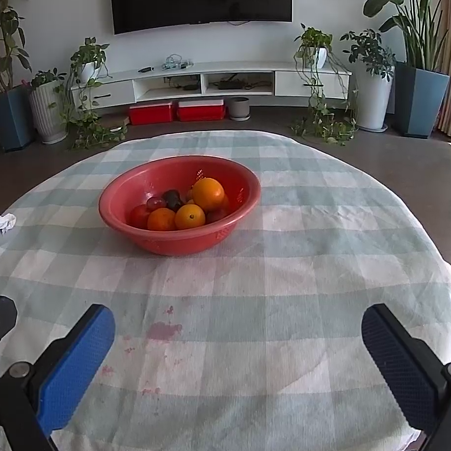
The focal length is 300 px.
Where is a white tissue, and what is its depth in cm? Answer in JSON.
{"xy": [0, 222], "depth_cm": 37.5}
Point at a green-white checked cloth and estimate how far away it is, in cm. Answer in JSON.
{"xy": [237, 390], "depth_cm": 21.2}
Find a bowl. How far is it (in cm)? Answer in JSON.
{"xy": [131, 188], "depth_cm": 39.9}
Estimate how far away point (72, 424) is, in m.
0.18
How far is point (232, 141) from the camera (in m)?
0.62
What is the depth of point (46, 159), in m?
1.84
